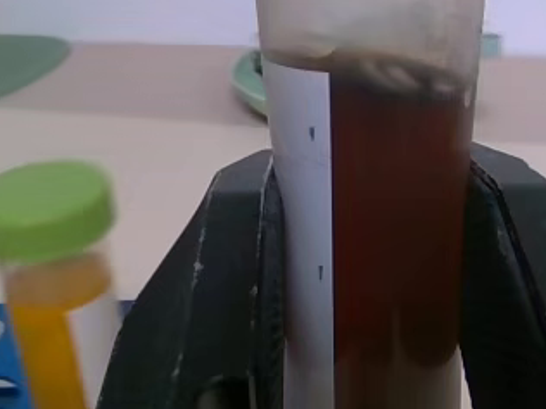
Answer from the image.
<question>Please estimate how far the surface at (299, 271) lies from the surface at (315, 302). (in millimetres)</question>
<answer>4 mm</answer>
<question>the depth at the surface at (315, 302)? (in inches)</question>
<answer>3.3 in</answer>
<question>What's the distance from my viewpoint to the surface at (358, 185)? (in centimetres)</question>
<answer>7.4 cm</answer>
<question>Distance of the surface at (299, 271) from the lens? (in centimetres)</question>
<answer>8.3 cm</answer>
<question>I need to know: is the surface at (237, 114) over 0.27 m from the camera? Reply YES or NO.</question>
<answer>YES</answer>
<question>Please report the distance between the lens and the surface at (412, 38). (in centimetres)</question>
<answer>6.9 cm</answer>
